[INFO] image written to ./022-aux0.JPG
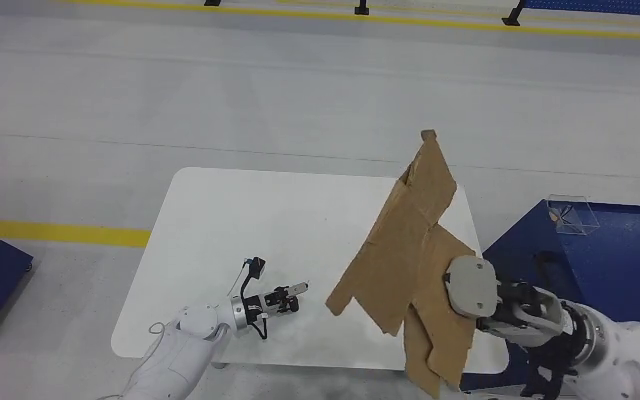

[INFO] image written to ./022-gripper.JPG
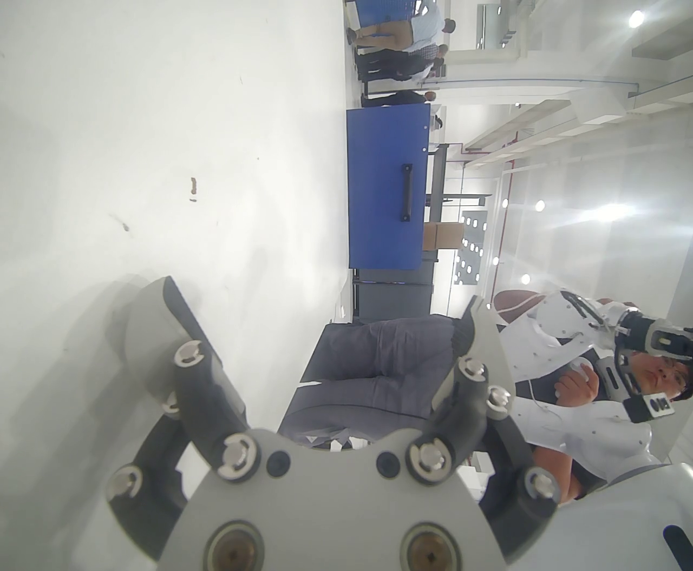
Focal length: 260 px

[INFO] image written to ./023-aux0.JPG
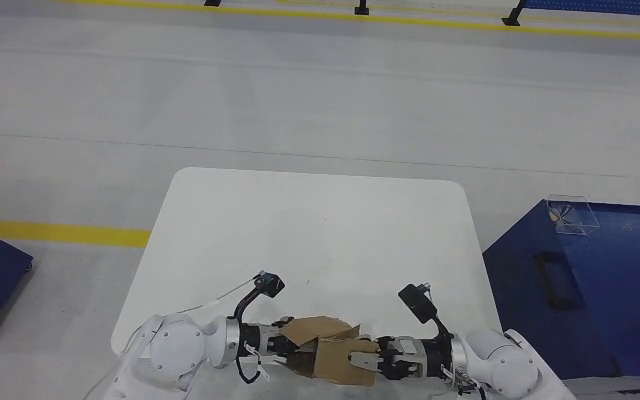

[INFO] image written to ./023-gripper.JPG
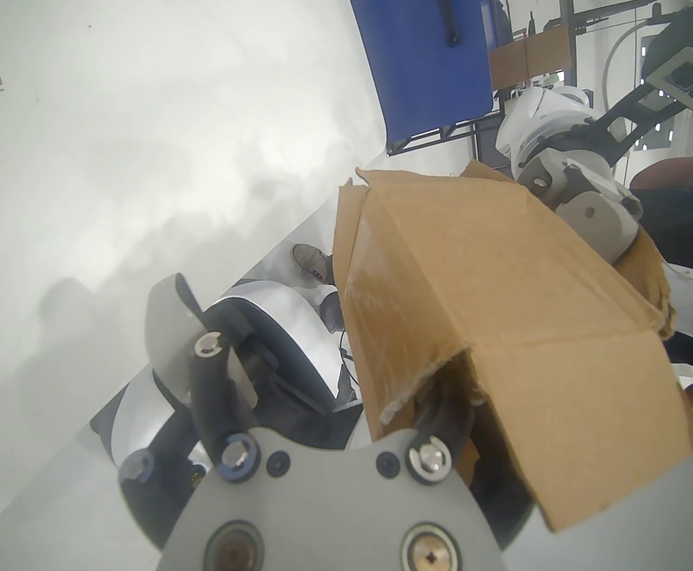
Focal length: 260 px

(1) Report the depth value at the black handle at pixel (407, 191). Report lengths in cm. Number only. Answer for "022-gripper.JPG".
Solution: 63.3
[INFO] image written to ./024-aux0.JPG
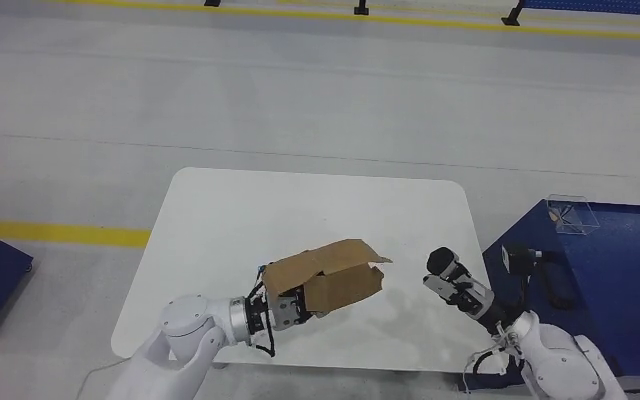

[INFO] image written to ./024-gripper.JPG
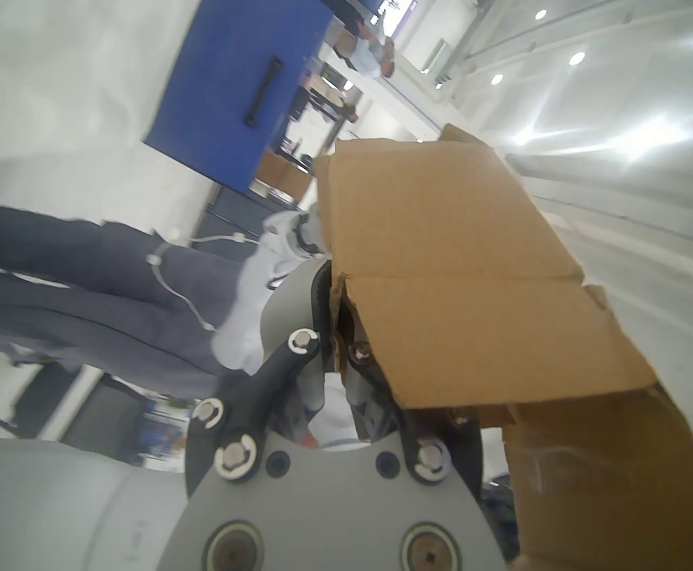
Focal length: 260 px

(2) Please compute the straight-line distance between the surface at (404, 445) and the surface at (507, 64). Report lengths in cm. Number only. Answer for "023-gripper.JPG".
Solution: 79.1
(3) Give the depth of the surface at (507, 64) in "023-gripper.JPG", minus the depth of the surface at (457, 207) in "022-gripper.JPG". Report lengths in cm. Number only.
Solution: -569.1
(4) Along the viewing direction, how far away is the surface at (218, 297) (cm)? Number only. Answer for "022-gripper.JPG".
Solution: 14.8
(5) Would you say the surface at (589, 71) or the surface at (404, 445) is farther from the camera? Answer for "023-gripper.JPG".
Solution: surface at (589, 71)
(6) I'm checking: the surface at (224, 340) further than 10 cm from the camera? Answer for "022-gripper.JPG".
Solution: yes
